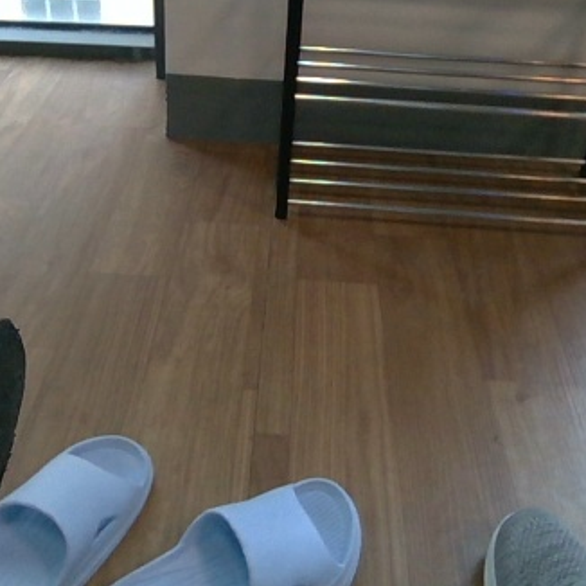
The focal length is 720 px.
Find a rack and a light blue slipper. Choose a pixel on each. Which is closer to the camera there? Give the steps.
Rack: pixel (561, 204), depth ≈ 105.1 cm
Light blue slipper: pixel (51, 534), depth ≈ 56.6 cm
Compare the depths: 56.6 < 105.1
Answer: light blue slipper
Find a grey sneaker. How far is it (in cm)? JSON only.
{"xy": [541, 572], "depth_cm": 54.7}
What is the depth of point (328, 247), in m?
0.943
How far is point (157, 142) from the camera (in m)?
1.192
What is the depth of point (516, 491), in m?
0.646
